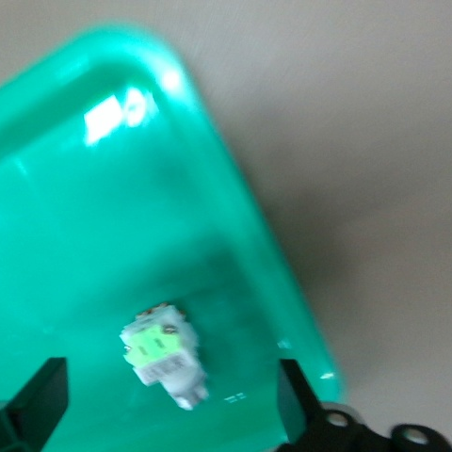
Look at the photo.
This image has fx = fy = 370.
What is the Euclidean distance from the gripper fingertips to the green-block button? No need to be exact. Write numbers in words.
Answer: five centimetres
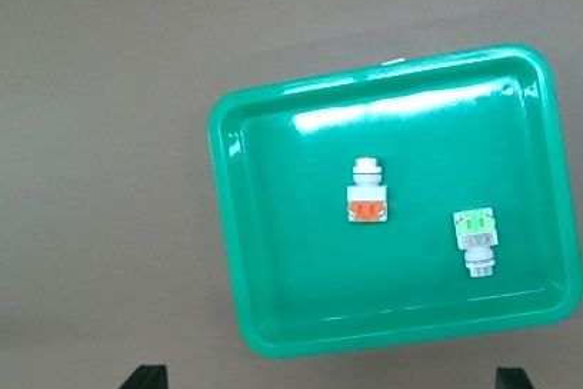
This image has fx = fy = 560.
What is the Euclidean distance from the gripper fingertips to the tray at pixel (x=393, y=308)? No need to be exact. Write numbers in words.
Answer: forty centimetres
